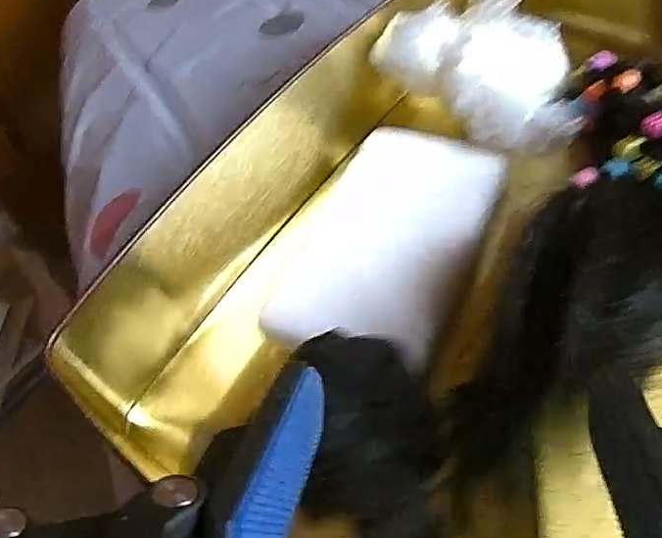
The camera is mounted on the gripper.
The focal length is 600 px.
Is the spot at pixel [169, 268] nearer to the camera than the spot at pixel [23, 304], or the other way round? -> spot at pixel [169, 268]
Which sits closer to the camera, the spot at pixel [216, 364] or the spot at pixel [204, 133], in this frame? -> spot at pixel [216, 364]
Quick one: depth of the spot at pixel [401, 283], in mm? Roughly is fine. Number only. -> 193
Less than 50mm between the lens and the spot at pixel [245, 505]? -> nope
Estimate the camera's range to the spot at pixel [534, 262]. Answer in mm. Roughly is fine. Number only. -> 151
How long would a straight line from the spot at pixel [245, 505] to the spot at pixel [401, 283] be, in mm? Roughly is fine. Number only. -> 121
